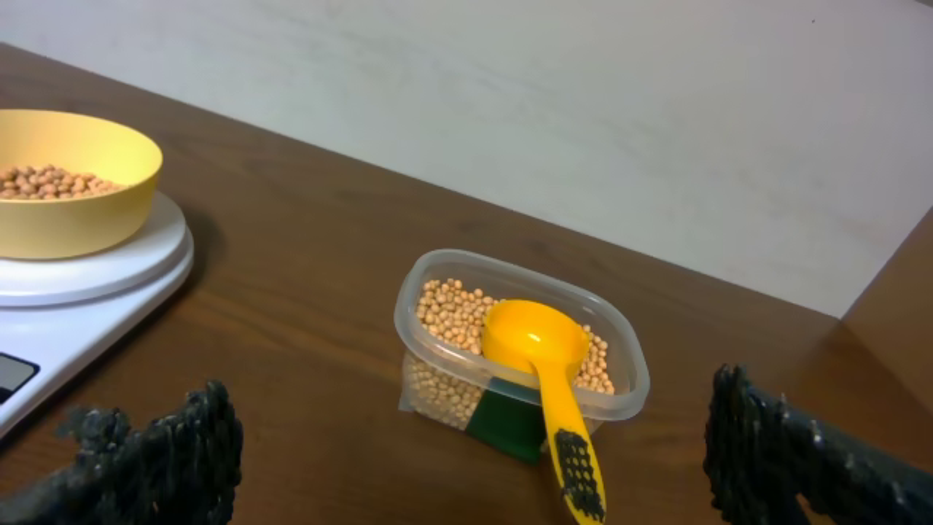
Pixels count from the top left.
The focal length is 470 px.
<question>Gripper tips nearest to the bright yellow scoop @ x=548, y=336 or the bowl @ x=63, y=228?</question>
<answer>The bright yellow scoop</answer>
